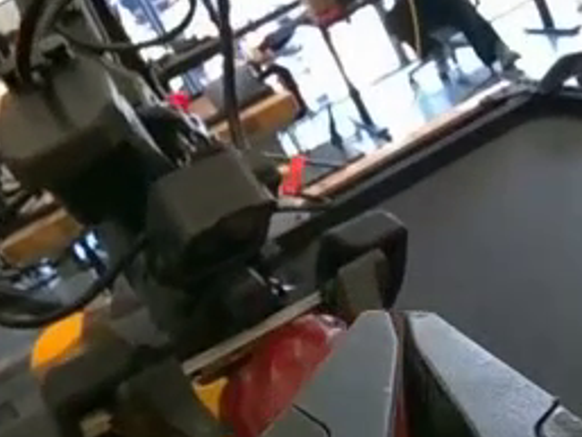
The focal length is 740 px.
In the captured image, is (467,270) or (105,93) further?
(467,270)

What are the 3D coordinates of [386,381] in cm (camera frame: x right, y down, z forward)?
(1.1, 1.8, 8.0)

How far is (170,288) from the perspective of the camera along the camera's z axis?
0.343 metres

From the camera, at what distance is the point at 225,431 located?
29.7cm

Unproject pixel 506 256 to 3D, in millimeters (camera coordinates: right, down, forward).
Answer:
(156, 28, 518)

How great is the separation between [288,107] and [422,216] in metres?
1.147

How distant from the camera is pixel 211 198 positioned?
314 mm

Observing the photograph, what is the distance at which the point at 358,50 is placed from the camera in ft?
12.024

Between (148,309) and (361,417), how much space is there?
297 mm

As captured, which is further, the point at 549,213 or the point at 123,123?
the point at 549,213

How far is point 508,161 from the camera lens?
2.247ft

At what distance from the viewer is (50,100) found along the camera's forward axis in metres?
0.342

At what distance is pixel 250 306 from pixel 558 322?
19.0 centimetres

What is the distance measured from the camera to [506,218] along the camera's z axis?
573 mm

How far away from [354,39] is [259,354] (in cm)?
348.0

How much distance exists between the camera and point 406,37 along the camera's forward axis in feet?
11.619

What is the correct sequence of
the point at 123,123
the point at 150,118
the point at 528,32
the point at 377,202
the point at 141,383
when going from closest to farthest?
the point at 141,383 < the point at 123,123 < the point at 150,118 < the point at 377,202 < the point at 528,32

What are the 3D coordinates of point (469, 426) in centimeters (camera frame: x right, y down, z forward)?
(1.7, 2.0, 7.0)

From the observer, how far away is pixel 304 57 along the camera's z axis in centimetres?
364.7

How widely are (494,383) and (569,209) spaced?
49.6 centimetres

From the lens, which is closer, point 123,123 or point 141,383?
point 141,383

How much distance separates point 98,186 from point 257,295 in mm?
91

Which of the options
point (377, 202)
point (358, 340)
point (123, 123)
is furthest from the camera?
point (377, 202)
